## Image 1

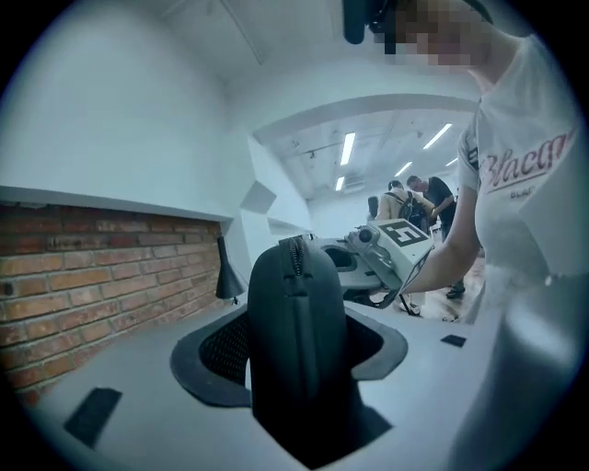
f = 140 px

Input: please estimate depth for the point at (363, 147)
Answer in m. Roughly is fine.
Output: 3.0 metres
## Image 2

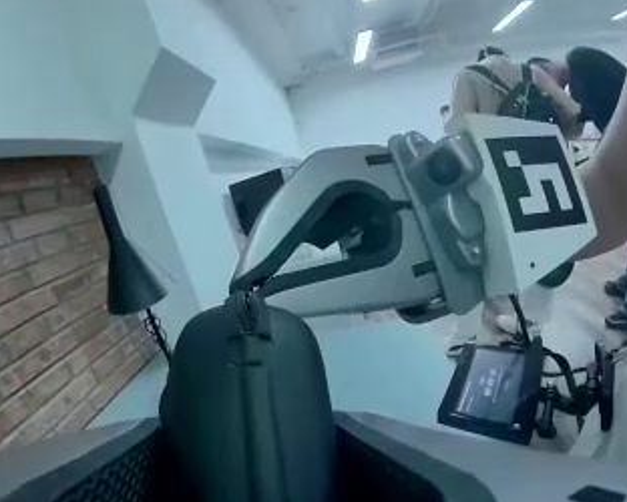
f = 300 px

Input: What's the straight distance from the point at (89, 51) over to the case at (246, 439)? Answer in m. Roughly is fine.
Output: 1.1 metres
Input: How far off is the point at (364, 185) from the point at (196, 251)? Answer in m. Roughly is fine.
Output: 0.9 metres
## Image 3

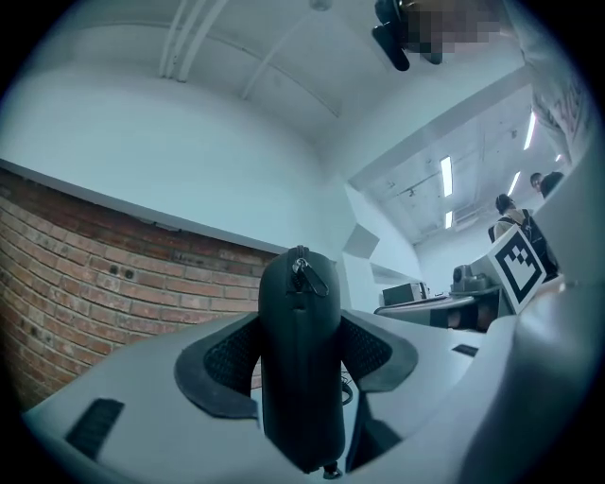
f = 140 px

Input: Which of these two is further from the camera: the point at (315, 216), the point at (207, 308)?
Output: The point at (315, 216)
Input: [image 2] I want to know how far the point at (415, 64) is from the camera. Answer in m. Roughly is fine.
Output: 4.2 metres
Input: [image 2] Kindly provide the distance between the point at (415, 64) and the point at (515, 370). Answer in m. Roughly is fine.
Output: 5.1 metres
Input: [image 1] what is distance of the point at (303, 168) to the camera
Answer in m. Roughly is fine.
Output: 3.5 metres
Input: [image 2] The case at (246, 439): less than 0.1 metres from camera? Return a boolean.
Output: True
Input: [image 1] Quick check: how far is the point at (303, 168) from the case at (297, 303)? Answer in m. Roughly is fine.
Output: 3.9 metres
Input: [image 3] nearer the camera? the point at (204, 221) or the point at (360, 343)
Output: The point at (360, 343)
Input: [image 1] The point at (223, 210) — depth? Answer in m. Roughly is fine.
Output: 0.8 metres
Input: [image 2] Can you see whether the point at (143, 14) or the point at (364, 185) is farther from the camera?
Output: The point at (143, 14)
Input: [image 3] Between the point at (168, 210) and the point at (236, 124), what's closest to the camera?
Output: The point at (168, 210)
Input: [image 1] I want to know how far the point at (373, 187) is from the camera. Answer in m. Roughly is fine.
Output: 4.3 metres
